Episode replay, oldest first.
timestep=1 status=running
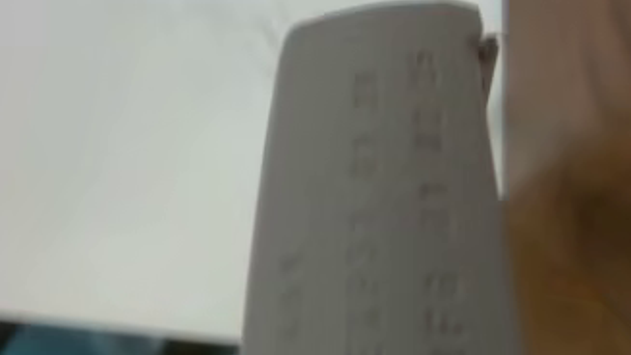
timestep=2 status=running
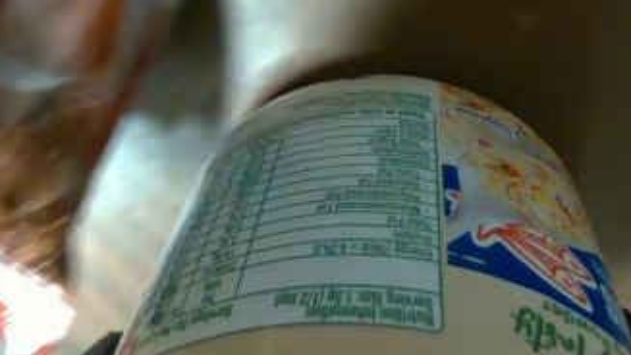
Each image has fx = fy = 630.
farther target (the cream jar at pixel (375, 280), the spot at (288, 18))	the spot at (288, 18)
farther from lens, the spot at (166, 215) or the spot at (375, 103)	the spot at (166, 215)
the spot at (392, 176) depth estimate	0.075 m
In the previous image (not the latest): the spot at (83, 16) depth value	0.230 m
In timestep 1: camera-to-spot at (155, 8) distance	0.247 m
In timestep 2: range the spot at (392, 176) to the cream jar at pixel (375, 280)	0.016 m
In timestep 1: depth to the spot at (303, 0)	0.296 m
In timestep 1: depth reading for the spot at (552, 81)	0.434 m
